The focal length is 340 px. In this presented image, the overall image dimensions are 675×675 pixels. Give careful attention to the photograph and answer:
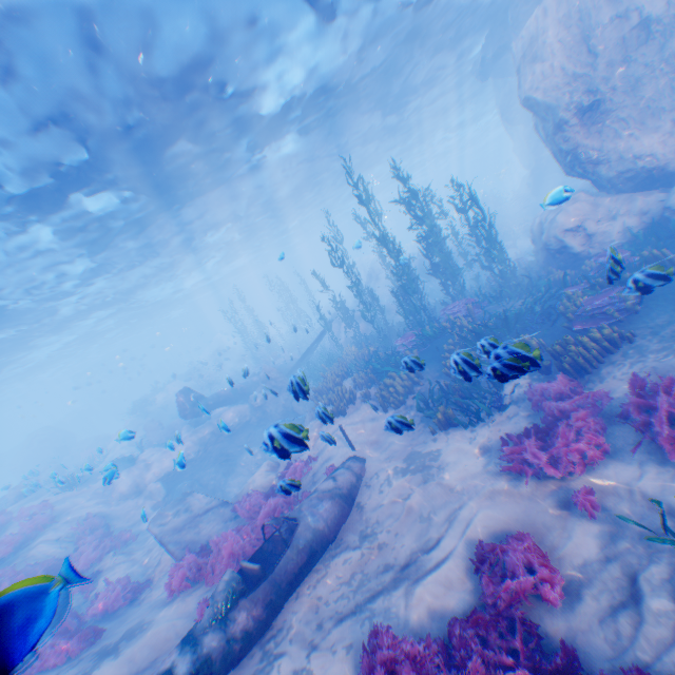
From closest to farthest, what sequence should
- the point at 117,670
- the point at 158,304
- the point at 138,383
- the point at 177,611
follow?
the point at 117,670
the point at 177,611
the point at 158,304
the point at 138,383

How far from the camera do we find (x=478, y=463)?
293 inches

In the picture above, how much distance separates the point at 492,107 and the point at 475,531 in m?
44.6

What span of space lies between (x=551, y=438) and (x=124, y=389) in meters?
61.8

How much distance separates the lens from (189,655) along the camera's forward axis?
16.7ft

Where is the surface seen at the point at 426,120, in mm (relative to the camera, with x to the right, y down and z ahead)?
(7662, -18633, 29016)

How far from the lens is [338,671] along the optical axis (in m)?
4.66

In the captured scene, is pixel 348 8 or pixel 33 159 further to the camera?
pixel 348 8

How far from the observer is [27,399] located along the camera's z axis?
6844cm

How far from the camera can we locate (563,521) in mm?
5363

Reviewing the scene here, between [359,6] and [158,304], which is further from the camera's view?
[158,304]

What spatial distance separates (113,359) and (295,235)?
37.2 metres

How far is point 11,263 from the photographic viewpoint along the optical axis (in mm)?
15844

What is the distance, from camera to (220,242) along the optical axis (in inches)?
1243

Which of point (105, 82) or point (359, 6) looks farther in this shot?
point (359, 6)

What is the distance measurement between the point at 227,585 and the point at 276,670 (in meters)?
1.47

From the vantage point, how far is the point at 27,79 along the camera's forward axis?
8.24m

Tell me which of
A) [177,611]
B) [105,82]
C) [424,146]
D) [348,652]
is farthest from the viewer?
[424,146]

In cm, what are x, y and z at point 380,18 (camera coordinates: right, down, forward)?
(164, -1225, 1296)

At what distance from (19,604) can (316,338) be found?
2001 centimetres

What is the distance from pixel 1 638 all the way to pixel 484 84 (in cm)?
3721

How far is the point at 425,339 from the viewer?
40.4 ft

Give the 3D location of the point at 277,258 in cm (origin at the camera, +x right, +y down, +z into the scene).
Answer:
(-1131, -1491, 6406)
